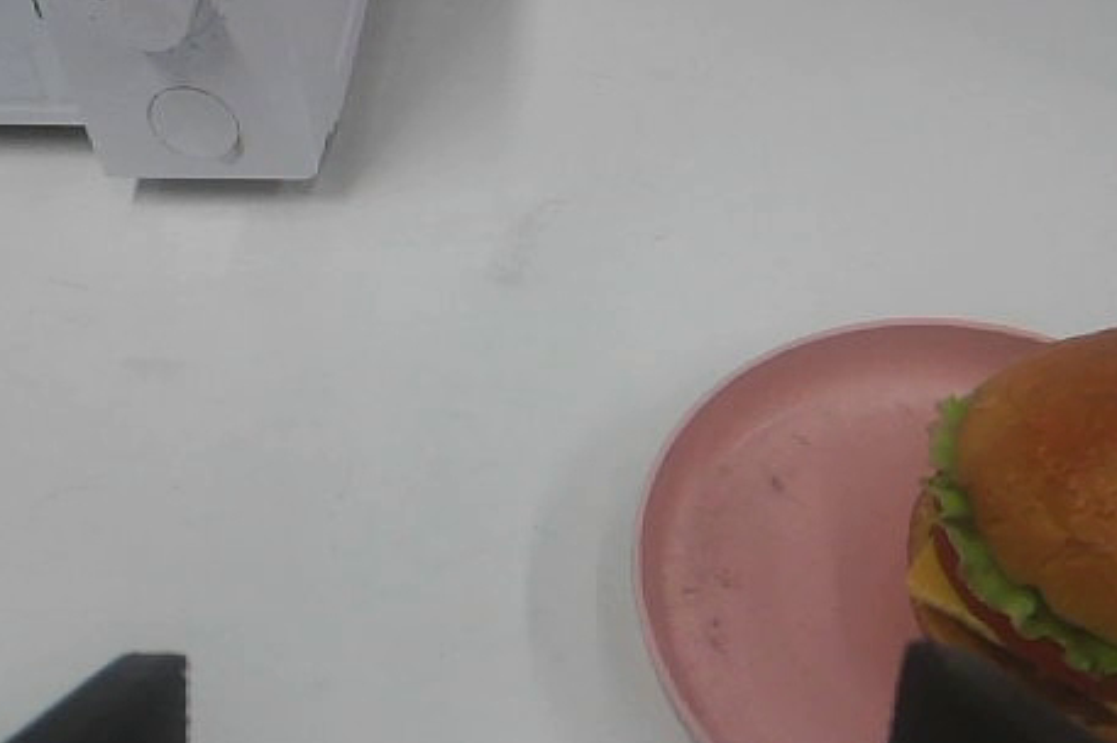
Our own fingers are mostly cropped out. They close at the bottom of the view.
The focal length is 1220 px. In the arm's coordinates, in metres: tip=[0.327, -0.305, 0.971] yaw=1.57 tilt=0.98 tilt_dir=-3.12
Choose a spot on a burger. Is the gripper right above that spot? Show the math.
Burger: pixel (1115, 529)
Where the gripper would land: below the picture
Error right in the picture ≈ 0.144 m
Error up in the picture ≈ 0.109 m
Picture right, in the arm's axes = (cos(yaw), sin(yaw)) = (cos(1.57), sin(1.57)) = (0.001, 1.000)
Picture up, in the arm's axes = (-sin(yaw), cos(yaw)) = (-1.000, 0.001)
Move = error right · picture right + error up · picture up = 0.144 · (0.001, 1.000) + 0.109 · (-1.000, 0.001) = (-0.109, 0.144) m
New position = tip + move = (0.327, -0.305) + (-0.109, 0.144) = (0.218, -0.161) m
Length of the move = √((-0.109)² + 0.144²) = 0.181 m
Lined up (within 0.02 m)? 0.181 ≥ 0.02, so no
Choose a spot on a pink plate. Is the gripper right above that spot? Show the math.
Pink plate: pixel (785, 485)
Where the gripper would land: below the picture
Error right in the picture ≈ 0.085 m
Error up in the picture ≈ 0.179 m
Picture right, in the arm's axes = (cos(yaw), sin(yaw)) = (cos(1.57), sin(1.57)) = (0.001, 1.000)
Picture up, in the arm's axes = (-sin(yaw), cos(yaw)) = (-1.000, 0.001)
Move = error right · picture right + error up · picture up = 0.085 · (0.001, 1.000) + 0.179 · (-1.000, 0.001) = (-0.179, 0.085) m
New position = tip + move = (0.327, -0.305) + (-0.179, 0.085) = (0.148, -0.220) m
Length of the move = √((-0.179)² + 0.085²) = 0.198 m
Lined up (within 0.02 m)? 0.198 ≥ 0.02, so no
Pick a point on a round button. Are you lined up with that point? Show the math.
Round button: pixel (191, 123)
Where the gripper would land: below the picture
Error right in the picture ≈ -0.138 m
Error up in the picture ≈ 0.344 m
Picture right, in the arm's axes = (cos(yaw), sin(yaw)) = (cos(1.57), sin(1.57)) = (0.001, 1.000)
Picture up, in the arm's axes = (-sin(yaw), cos(yaw)) = (-1.000, 0.001)
Move = error right · picture right + error up · picture up = -0.138 · (0.001, 1.000) + 0.344 · (-1.000, 0.001) = (-0.344, -0.138) m
New position = tip + move = (0.327, -0.305) + (-0.344, -0.138) = (-0.017, -0.443) m
Length of the move = √((-0.344)² + (-0.138)²) = 0.371 m
Lined up (within 0.02 m)? 0.371 ≥ 0.02, so no
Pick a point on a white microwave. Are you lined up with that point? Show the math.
White microwave: pixel (177, 15)
Where the gripper would land: below the picture
Error right in the picture ≈ -0.127 m
Error up in the picture ≈ 0.332 m
Picture right, in the arm's axes = (cos(yaw), sin(yaw)) = (cos(1.57), sin(1.57)) = (0.001, 1.000)
Picture up, in the arm's axes = (-sin(yaw), cos(yaw)) = (-1.000, 0.001)
Move = error right · picture right + error up · picture up = -0.127 · (0.001, 1.000) + 0.332 · (-1.000, 0.001) = (-0.332, -0.127) m
New position = tip + move = (0.327, -0.305) + (-0.332, -0.127) = (-0.005, -0.432) m
Length of the move = √((-0.332)² + (-0.127)²) = 0.355 m
Lined up (within 0.02 m)? 0.355 ≥ 0.02, so no
